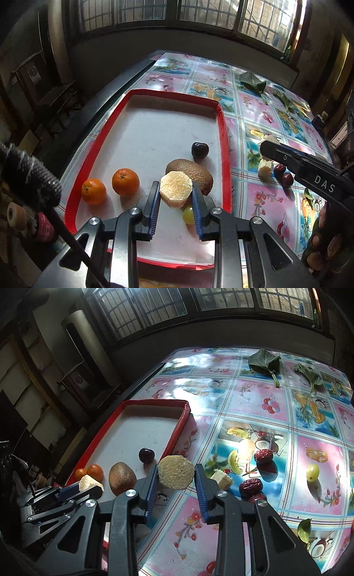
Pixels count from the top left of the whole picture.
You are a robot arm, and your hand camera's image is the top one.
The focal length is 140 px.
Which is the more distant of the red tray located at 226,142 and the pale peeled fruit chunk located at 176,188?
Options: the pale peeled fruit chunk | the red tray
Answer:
the red tray
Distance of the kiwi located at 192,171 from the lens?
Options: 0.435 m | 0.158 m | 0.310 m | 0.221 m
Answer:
0.158 m
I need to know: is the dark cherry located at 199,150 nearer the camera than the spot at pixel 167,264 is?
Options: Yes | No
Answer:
No
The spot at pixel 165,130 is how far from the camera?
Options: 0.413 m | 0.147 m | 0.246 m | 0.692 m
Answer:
0.246 m
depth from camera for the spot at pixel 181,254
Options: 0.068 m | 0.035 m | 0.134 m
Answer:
0.134 m
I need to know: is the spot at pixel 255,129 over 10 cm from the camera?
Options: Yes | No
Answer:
Yes
